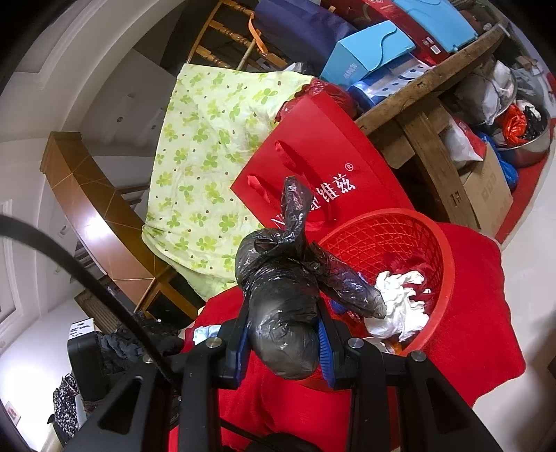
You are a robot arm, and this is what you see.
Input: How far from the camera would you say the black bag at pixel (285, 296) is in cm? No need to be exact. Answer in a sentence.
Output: It's 10 cm away.
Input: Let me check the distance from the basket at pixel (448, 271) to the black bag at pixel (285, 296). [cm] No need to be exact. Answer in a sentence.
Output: It comes to 14 cm.
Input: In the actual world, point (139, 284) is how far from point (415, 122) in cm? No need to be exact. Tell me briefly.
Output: Straight line: 168 cm.
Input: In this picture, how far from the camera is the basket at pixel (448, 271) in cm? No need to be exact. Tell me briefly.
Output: About 14 cm.
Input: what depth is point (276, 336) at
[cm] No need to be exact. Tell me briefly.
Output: Estimated at 9 cm.
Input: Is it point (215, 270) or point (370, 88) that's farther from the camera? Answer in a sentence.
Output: It would be point (215, 270).
